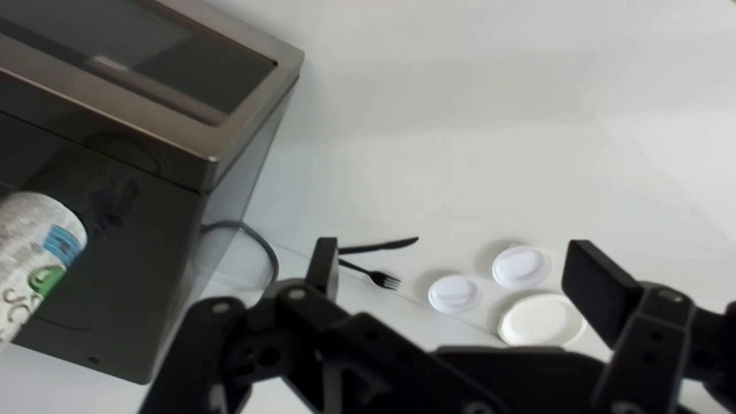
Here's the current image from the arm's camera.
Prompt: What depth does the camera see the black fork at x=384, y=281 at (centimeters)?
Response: 71.8 centimeters

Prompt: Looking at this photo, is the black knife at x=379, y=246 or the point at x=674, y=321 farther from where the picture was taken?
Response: the black knife at x=379, y=246

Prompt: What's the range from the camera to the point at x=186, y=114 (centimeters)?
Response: 30.2 centimeters

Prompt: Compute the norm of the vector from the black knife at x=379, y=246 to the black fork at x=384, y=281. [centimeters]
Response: 6.9 centimeters

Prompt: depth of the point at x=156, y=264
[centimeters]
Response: 34.5 centimeters

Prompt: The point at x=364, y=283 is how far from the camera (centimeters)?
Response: 73.7 centimeters

